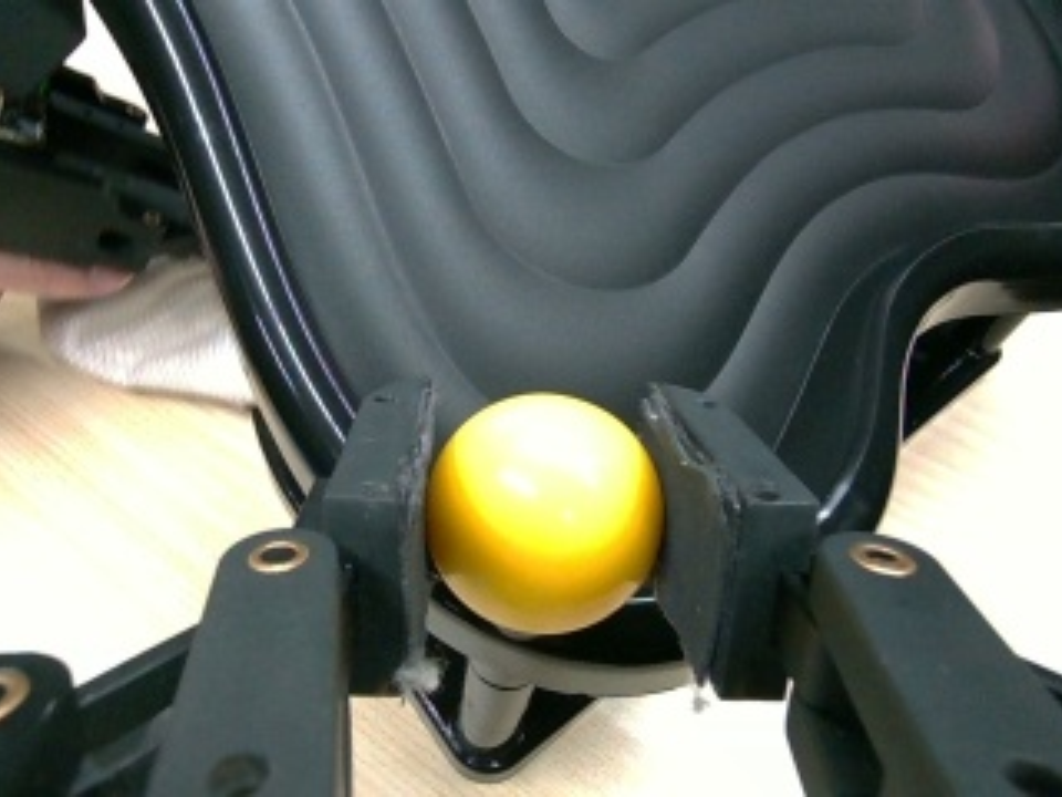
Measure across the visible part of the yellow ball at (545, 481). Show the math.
Real size ≈ 3.0 cm
Edges: (545, 393), (545, 632)
Size in the image = 632 − 393 = 239 px
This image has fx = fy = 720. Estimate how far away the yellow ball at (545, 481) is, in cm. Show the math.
Depth = focal length × real size ÷ size in the image = 720 × 3.0 ÷ 239 = 9.0 cm
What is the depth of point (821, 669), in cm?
6.7
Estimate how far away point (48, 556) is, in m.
0.228
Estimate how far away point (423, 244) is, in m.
0.155
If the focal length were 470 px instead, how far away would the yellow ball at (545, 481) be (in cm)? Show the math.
Depth = focal length × real size ÷ size in the image = 470 × 3.0 ÷ 239 = 5.9 cm
